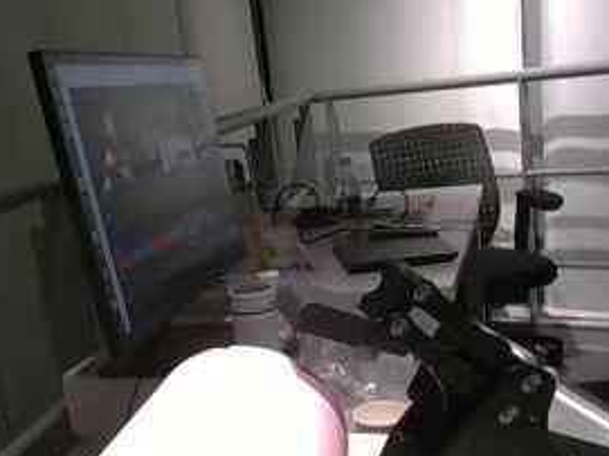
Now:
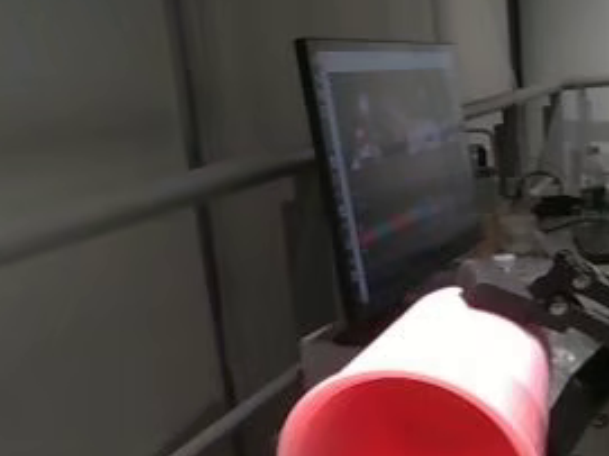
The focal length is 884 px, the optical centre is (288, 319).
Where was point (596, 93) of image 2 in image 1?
[342, 105]
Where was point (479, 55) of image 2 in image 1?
[229, 68]
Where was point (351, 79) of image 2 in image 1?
[95, 95]
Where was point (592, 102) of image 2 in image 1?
[339, 114]
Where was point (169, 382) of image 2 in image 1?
out of view
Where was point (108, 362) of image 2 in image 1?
out of view
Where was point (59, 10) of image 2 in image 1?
out of view
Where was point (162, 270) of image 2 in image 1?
out of view
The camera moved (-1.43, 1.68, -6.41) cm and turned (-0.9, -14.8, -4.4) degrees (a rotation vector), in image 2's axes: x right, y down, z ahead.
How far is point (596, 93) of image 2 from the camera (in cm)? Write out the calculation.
Same point in image 1: (342, 105)
Lens distortion: small
Without the rotation = (342, 105) rotated by (0.9, 14.8, 4.4) degrees = (599, 92)
Parallax in x = 599 - 596 = 3 px, too small to triangulate
Estimated depth ~ 318.5 cm
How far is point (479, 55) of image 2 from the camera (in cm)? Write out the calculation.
Same point in image 1: (229, 68)
Lens distortion: small
Without the rotation = (229, 68) rotated by (0.9, 14.8, 4.4) degrees = (480, 53)
Parallax in y = 53 - 55 = -2 px, too small to triangulate
Estimated depth ~ 299.1 cm
